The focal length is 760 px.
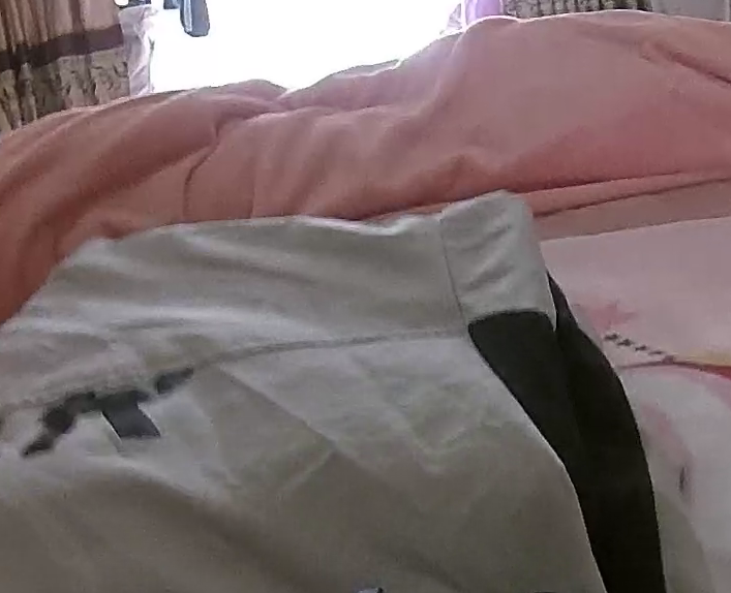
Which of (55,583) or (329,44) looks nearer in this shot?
(55,583)

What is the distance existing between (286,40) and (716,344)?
3172 mm

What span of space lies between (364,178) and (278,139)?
10.2 centimetres

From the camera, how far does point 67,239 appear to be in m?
0.651

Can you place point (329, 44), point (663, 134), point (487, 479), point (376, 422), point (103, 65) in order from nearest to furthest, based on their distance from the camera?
point (487, 479) < point (376, 422) < point (663, 134) < point (103, 65) < point (329, 44)

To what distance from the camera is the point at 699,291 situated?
0.381 m

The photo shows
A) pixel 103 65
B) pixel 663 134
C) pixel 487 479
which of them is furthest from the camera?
pixel 103 65

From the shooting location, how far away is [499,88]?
0.718 metres

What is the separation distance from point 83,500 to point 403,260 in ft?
0.527

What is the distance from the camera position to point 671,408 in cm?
28.0

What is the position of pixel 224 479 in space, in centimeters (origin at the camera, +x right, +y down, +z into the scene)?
(-3.4, 4.2, 17.7)

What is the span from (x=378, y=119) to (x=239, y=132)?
0.132 meters

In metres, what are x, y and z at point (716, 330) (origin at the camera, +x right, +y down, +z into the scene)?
(0.164, 0.012, 0.336)

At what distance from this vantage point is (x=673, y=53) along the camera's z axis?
27.13 inches

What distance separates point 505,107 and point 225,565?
61.1 centimetres

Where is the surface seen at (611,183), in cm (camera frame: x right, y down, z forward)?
(20.8, -10.2, 63.6)

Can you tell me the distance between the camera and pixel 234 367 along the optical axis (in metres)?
0.231

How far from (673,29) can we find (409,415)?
0.666 meters

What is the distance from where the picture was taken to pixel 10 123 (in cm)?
221.4

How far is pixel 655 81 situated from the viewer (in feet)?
2.209

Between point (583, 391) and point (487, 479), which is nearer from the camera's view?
point (487, 479)

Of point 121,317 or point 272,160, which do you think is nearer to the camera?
point 121,317

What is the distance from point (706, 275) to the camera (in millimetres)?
403
